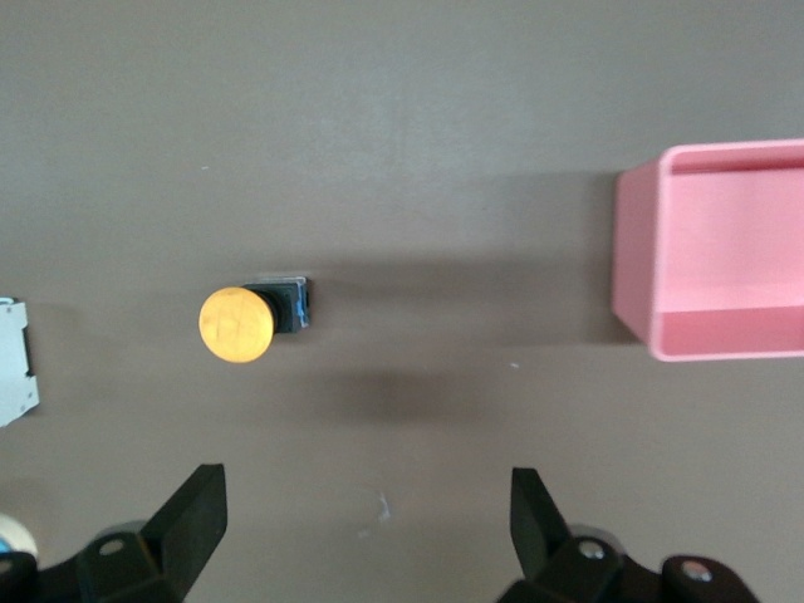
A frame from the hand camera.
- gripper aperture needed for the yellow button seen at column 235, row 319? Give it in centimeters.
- Around 3.8 cm.
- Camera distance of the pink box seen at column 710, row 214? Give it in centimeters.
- Around 30.4 cm.
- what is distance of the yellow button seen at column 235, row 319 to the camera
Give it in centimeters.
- Around 24.3 cm.
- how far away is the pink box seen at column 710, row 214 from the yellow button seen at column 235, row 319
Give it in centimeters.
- Around 29.1 cm.
